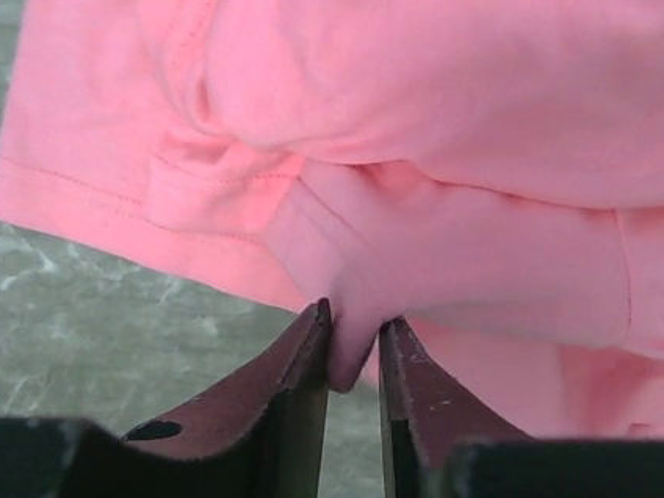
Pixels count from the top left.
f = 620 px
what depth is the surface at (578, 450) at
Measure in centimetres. Approx. 3.2 cm.
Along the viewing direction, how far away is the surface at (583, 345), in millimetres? Approx. 191 mm.
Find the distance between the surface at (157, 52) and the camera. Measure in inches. Approx. 7.4 in.
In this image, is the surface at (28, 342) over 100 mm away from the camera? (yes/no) Yes.
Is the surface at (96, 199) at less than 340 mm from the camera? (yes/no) Yes.
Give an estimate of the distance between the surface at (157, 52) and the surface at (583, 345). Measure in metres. Approx. 0.161 m.
